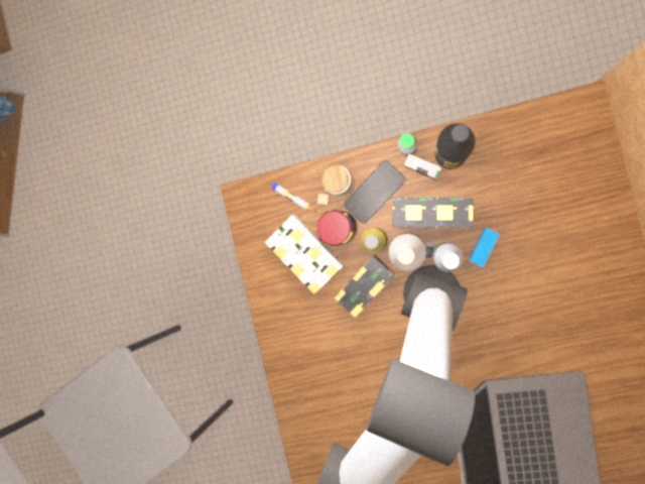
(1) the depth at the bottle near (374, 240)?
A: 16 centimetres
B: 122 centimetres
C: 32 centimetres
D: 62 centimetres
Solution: B
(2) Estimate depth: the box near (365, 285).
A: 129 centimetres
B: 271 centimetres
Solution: A
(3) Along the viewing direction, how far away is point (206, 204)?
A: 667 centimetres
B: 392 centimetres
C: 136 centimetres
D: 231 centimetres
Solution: D
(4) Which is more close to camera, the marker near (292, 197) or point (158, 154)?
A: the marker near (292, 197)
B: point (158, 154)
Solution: A
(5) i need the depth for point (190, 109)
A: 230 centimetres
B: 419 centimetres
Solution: A
